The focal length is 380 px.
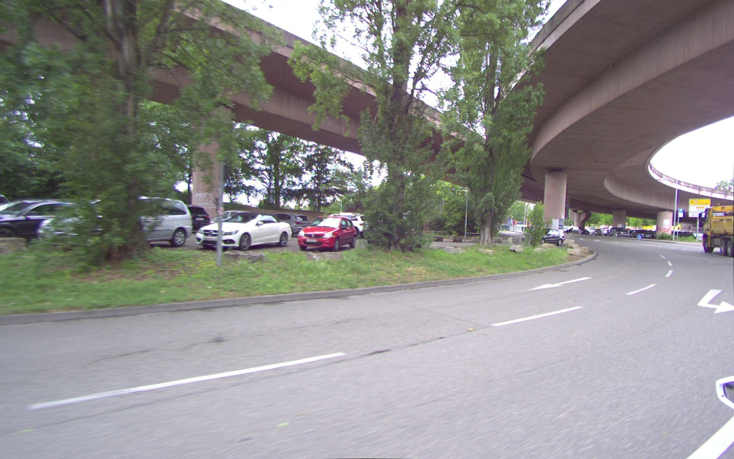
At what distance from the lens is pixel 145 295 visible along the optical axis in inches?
273

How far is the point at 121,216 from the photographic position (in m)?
8.90

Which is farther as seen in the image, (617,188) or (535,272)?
(617,188)

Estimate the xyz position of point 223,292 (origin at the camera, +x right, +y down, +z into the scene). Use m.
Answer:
(-2.93, 1.16, 7.54)

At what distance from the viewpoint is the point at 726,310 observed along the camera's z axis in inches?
290

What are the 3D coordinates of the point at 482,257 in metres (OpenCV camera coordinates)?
(4.38, 0.96, 14.66)

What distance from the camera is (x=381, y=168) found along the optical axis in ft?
47.9

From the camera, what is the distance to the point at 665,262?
721 inches

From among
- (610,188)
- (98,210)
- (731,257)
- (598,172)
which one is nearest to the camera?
(98,210)

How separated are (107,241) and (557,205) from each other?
38.9 m

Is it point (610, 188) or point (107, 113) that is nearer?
point (107, 113)

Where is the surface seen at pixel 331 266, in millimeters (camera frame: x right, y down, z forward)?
(-1115, 958, 10831)

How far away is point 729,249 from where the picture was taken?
80.2ft

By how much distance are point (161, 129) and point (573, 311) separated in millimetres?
9474

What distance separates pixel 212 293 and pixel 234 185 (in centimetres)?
3105

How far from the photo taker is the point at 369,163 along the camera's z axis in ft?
45.5

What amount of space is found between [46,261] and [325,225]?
881 cm

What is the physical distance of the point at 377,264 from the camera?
11.7m

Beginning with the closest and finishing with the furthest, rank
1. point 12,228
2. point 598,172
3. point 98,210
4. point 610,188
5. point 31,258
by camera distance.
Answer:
1. point 31,258
2. point 98,210
3. point 12,228
4. point 598,172
5. point 610,188

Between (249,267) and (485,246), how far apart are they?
11.5m

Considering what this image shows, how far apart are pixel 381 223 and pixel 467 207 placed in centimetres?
2514

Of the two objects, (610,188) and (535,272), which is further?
(610,188)

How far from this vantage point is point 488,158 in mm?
20430
